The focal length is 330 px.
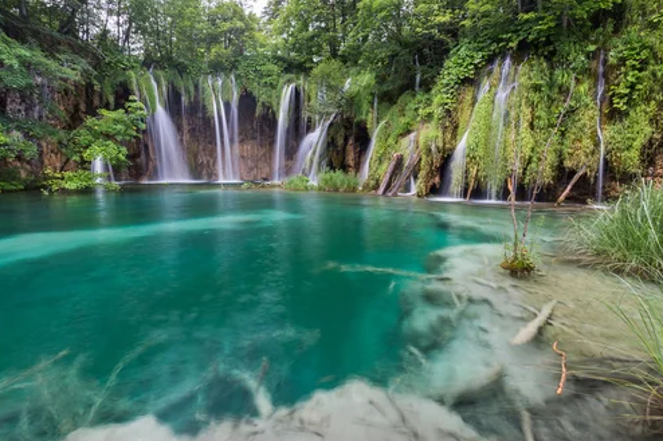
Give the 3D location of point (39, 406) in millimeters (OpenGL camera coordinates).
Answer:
(-1608, -1029, -1716)

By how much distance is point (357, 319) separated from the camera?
2907mm

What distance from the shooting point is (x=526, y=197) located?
1109 cm

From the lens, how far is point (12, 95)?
49.8 feet

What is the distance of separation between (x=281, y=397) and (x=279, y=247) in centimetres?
376

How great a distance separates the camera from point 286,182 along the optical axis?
17.6 meters

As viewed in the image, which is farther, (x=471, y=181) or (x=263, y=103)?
(x=263, y=103)

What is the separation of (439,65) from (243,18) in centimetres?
2040

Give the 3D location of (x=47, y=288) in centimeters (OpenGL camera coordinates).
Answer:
(-318, -77, -356)

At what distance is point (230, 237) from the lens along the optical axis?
20.5 ft

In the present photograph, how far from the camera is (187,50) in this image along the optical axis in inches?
1011

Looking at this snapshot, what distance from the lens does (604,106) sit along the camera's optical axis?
30.5 ft

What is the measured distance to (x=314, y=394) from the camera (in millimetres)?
1878

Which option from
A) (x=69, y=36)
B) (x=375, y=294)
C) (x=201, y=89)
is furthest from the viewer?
(x=201, y=89)

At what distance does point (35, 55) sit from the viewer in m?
11.7

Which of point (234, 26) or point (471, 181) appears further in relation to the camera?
point (234, 26)

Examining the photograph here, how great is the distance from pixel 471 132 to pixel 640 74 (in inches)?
157

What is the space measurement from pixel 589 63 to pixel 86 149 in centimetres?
1793

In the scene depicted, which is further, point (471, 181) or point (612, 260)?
point (471, 181)

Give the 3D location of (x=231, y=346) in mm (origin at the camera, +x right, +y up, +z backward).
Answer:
(-761, -959, -2433)

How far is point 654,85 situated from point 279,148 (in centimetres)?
1911

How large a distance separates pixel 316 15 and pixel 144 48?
46.6 ft

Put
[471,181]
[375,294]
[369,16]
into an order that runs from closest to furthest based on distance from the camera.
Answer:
[375,294] → [471,181] → [369,16]
